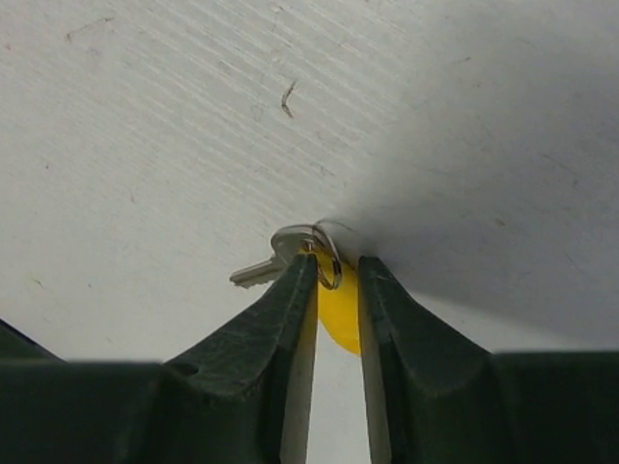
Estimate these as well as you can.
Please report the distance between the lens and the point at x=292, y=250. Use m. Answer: 0.156 m
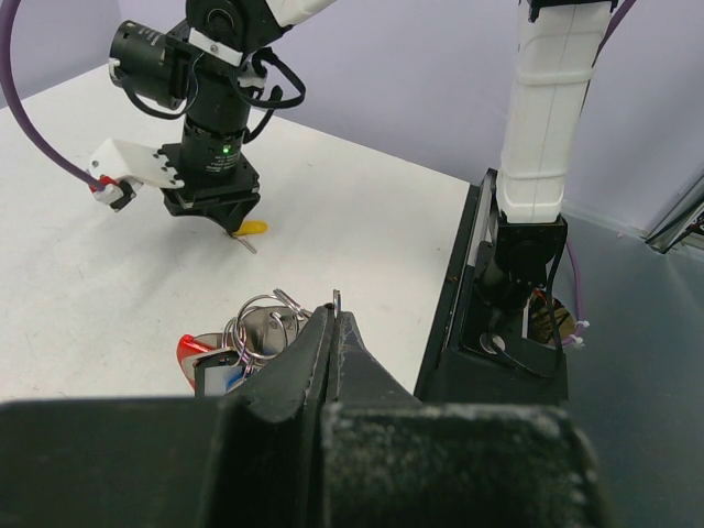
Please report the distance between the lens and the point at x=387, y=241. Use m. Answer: 0.586 m
